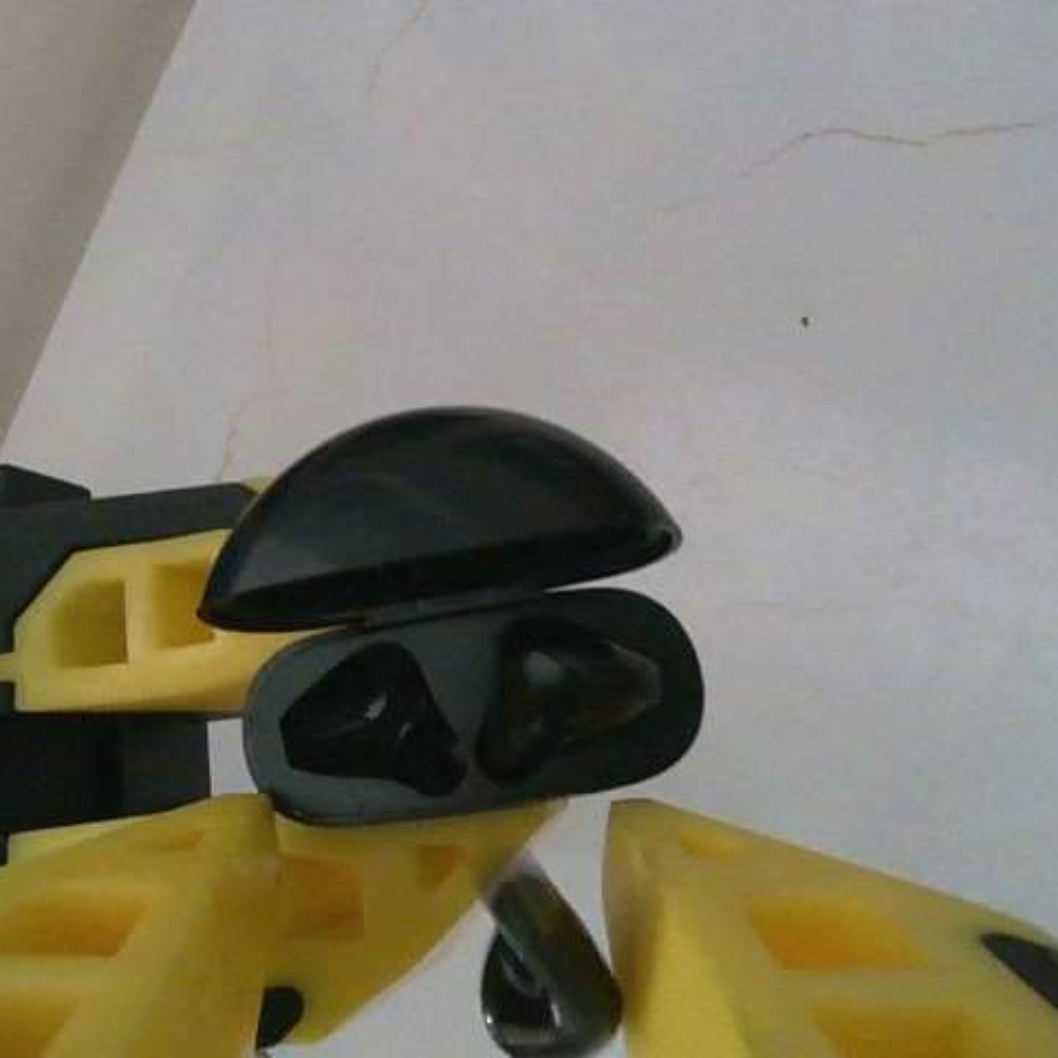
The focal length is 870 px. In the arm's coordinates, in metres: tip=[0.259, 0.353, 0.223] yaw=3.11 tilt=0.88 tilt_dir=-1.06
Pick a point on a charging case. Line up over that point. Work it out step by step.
Charging case: at (468, 706)
Spot straight below the gripper: (442, 838)
Gap right in the picture ≈ 0.008 m
Gap up in the picture ≈ 0.013 m
Picture right, in the arm's axes = (cos(yaw), sin(yaw)) = (cos(3.11), sin(3.11)) = (-1.000, 0.032)
Picture up, in the arm's axes = (-sin(yaw), cos(yaw)) = (-0.032, -1.000)
Move = gap right × picture right + gap up × picture up = 0.008 × (-1.000, 0.032) + 0.013 × (-0.032, -1.000) = (-0.008, -0.013) m
Goal = tip + move = (0.259, 0.353) + (-0.008, -0.013) = (0.251, 0.340) m
Distance to move = √((-0.008)² + (-0.013)²) = 0.015 m
Already lined up (within 0.02 m)? 0.015 < 0.02, so yes
